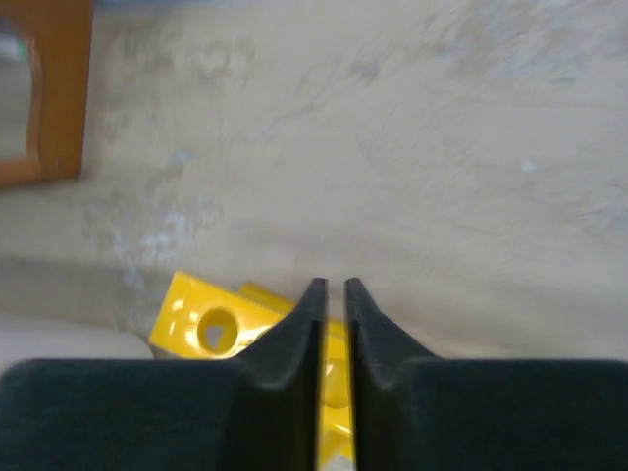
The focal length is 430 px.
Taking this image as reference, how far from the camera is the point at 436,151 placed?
0.287m

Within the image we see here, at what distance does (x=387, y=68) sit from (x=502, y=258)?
0.160 meters

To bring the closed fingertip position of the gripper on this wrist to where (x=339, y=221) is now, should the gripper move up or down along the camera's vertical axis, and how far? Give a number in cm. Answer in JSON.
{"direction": "up", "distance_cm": 2.8}

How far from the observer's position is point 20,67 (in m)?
0.410

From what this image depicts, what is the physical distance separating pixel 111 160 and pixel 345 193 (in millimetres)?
203

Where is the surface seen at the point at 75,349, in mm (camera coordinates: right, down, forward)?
(-178, 86, 325)

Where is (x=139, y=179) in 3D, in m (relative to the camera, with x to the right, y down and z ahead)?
(-0.140, -0.045, 0.350)

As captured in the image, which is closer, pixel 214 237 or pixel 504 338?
pixel 504 338

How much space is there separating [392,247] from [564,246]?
0.352 ft

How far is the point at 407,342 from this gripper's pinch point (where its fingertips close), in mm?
63

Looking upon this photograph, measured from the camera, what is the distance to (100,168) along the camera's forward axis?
36.3cm

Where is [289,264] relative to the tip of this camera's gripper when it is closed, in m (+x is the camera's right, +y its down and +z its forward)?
(-0.024, 0.002, 0.151)

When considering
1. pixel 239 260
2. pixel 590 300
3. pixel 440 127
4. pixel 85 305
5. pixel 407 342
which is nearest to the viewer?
pixel 407 342

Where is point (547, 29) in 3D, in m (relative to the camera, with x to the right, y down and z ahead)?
(0.161, -0.143, 0.283)

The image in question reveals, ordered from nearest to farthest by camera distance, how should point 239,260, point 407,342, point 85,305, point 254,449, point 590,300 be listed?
1. point 254,449
2. point 407,342
3. point 590,300
4. point 239,260
5. point 85,305

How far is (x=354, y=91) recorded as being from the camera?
1.028 ft

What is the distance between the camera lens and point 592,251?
0.248 m

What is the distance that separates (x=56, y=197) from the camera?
1.213ft

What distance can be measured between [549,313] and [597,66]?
0.168m

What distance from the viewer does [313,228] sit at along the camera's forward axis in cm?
30.1

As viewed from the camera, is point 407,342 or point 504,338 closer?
point 407,342

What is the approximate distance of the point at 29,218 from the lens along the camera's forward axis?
37.3cm

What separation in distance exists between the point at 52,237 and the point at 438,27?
0.348 m

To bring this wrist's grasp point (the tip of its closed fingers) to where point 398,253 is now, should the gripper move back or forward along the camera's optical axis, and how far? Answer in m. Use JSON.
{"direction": "forward", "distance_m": 0.131}

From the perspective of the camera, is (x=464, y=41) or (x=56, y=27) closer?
(x=464, y=41)

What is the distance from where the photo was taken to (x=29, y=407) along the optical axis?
3.3 centimetres

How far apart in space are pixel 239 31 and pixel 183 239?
177 mm
